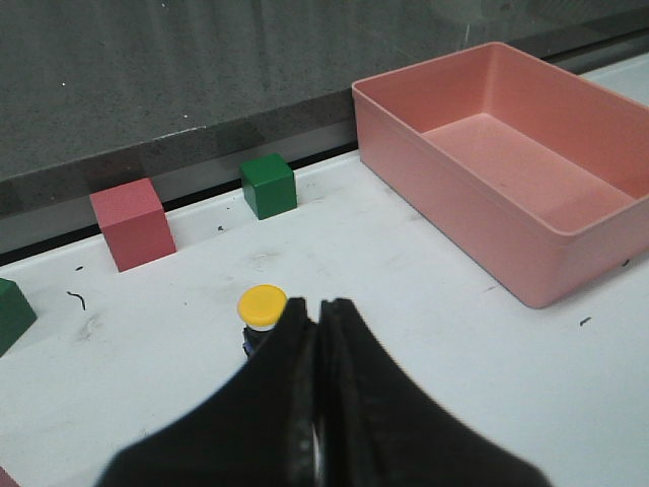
the pink cube at column 132, row 218 major axis length (millimetres): 82
nearer to lens (the pink cube at column 132, row 218 / the yellow-capped push-button): yellow-capped push-button
point-to-point distance the pink cube at column 132, row 218–the pink bin at column 523, row 157 (millimetres): 474
